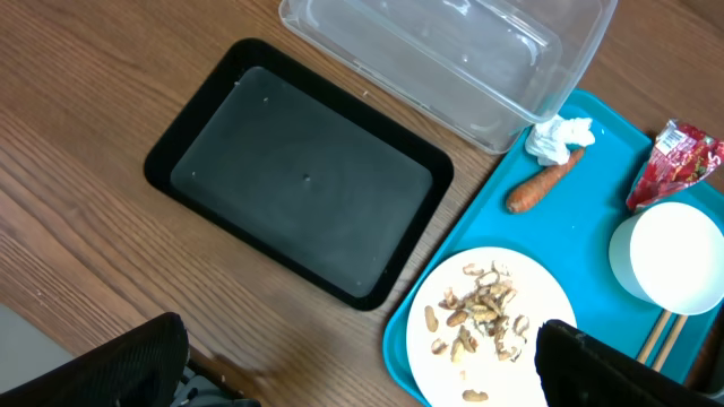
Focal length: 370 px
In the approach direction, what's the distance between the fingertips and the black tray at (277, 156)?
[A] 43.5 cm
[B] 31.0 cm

[B]

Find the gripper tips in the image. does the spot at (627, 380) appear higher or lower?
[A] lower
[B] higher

[A]

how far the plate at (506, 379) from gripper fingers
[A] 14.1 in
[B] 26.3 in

[A]

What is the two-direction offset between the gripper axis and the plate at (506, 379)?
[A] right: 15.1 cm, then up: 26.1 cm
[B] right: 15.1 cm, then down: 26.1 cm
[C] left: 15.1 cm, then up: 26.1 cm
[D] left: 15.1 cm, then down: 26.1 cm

[B]

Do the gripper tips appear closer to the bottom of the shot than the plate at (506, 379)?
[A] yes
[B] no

[B]

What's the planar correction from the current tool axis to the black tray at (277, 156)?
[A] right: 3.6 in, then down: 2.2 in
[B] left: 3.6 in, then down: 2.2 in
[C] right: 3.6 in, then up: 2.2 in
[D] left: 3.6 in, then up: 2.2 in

[B]

